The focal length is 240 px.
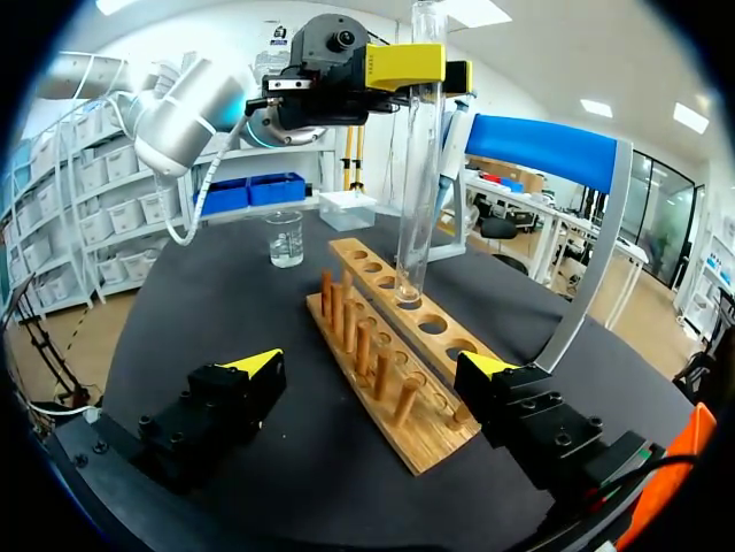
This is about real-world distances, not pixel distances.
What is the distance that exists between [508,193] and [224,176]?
239.6 cm

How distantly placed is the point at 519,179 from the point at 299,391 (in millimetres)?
3255

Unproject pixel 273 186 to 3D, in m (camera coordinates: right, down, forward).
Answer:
(-0.689, -0.570, 1.529)

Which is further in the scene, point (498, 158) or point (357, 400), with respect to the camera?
point (498, 158)

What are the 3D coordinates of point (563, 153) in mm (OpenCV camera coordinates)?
(212, -128, 184)

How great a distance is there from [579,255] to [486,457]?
129.03 inches

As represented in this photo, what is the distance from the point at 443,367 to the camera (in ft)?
0.44

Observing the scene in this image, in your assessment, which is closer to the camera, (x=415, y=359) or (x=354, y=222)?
(x=415, y=359)

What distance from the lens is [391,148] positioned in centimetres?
243.4

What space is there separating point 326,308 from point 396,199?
268.2 cm

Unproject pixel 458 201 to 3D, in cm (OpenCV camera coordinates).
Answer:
(16.1, -12.4, 42.0)

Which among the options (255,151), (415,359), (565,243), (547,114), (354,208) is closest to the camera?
(415,359)

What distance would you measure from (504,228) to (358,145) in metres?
1.35

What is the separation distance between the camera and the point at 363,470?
13.4cm

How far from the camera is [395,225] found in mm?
599

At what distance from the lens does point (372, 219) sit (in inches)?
22.92

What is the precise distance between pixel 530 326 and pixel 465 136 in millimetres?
281

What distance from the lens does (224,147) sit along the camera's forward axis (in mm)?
210

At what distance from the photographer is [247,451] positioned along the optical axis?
0.13 m

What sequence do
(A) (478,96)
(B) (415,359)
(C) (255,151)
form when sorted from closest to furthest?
(B) (415,359) → (C) (255,151) → (A) (478,96)

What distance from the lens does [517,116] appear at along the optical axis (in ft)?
10.46

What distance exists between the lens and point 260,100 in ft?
0.54

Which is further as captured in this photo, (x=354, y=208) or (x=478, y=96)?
(x=478, y=96)
